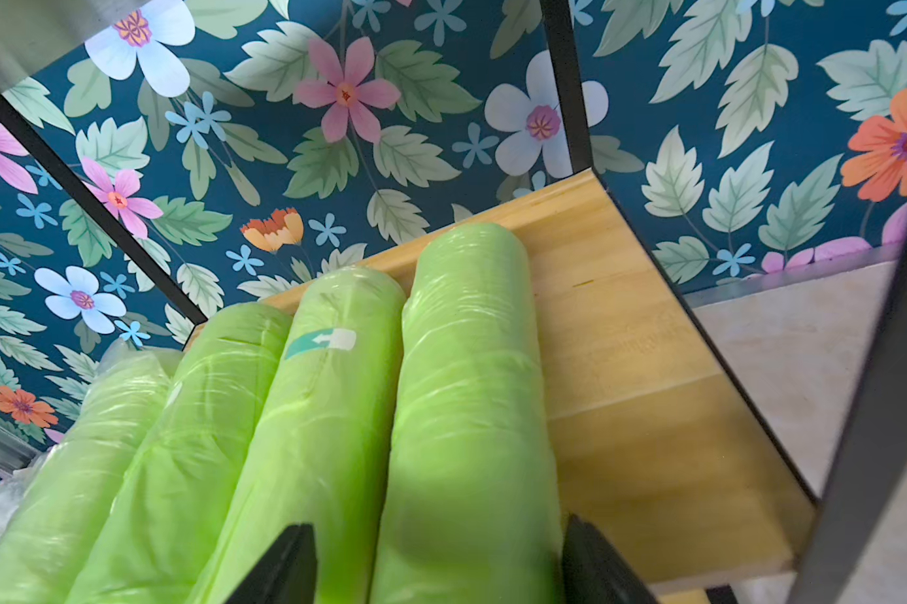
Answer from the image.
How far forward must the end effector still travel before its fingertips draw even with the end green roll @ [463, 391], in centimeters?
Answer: Close to 3.8 cm.
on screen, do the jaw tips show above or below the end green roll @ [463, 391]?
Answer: The jaw tips appear below the end green roll @ [463, 391] in the shot.
